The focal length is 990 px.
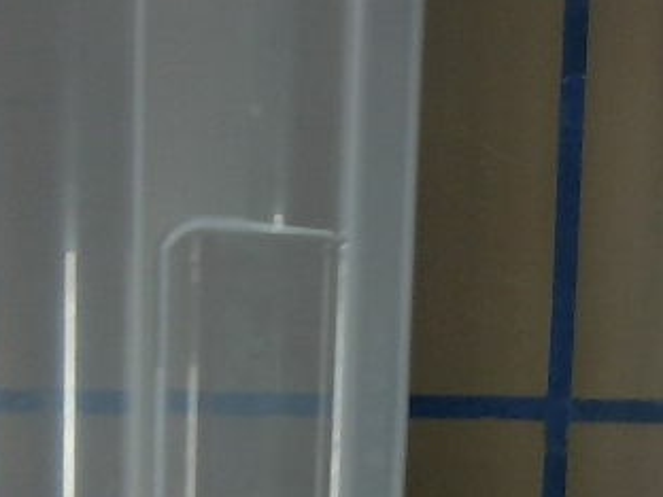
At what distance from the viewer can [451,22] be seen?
39.8 cm

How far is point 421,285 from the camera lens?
0.409m

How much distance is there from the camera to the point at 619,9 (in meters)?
0.394

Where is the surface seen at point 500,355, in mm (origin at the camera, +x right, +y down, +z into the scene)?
(71, 45, 410)

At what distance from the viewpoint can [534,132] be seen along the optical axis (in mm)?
400

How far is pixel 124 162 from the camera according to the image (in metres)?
0.410

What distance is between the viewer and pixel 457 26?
1.306 feet

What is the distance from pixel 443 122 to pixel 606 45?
73 mm

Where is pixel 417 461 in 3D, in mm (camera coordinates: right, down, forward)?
(36, 91, 416)

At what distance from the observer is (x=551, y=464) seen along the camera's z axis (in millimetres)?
413

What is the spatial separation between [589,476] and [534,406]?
40 millimetres

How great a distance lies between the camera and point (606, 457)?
41.1cm

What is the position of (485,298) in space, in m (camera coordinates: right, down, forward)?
(0.064, 0.021, 0.408)

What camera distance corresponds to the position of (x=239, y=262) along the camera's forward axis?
1.352 feet
